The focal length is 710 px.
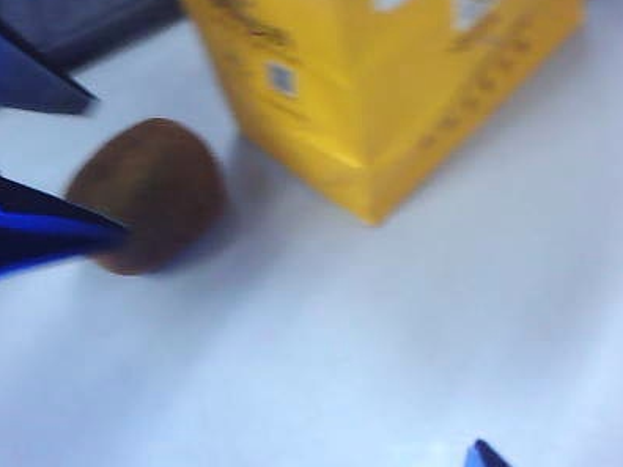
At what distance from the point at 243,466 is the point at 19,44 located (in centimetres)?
18.3

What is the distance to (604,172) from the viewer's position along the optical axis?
307 millimetres

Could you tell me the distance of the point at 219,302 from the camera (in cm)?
30.9

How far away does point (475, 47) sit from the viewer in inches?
10.75

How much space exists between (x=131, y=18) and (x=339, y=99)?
203 millimetres

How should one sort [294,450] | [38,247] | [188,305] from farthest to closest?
[188,305] → [294,450] → [38,247]

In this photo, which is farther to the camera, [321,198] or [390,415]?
[321,198]

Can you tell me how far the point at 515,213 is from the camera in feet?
1.002

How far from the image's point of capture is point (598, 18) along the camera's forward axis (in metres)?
0.349

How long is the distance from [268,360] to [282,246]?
0.173 ft

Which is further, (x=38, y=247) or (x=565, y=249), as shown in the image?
(x=565, y=249)

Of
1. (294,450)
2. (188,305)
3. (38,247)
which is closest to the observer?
(38,247)

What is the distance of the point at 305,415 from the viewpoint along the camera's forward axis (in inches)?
10.94

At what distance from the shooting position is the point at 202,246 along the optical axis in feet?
1.071

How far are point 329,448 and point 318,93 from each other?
0.425ft

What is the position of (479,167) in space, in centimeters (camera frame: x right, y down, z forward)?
(7.3, -2.9, 32.0)

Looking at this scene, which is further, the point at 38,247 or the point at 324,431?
the point at 324,431

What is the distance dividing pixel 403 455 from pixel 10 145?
0.871ft

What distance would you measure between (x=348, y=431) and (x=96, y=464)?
99mm

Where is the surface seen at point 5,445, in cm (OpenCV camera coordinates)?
(-12.5, 8.7, 29.4)

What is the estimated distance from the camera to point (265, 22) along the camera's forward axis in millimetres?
245

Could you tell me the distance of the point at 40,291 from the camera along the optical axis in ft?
1.085

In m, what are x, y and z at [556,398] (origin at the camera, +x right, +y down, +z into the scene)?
(0.085, 0.057, 0.266)
